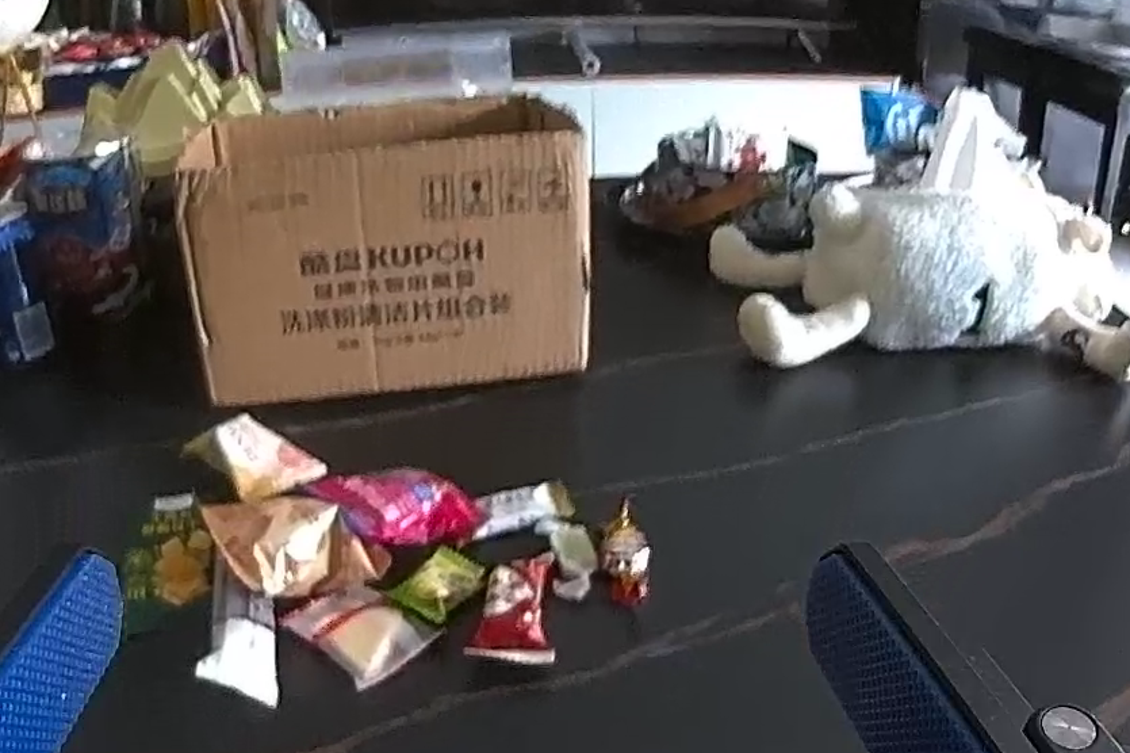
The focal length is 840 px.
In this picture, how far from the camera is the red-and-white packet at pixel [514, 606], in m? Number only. 0.321
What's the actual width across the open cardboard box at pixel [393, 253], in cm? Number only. 23.1
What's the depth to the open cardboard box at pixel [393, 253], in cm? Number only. 46.0
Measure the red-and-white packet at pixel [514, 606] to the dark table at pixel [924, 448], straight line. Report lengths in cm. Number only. 26.4
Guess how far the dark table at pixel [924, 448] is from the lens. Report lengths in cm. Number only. 41.9
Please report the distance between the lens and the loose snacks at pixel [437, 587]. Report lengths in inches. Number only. 13.4
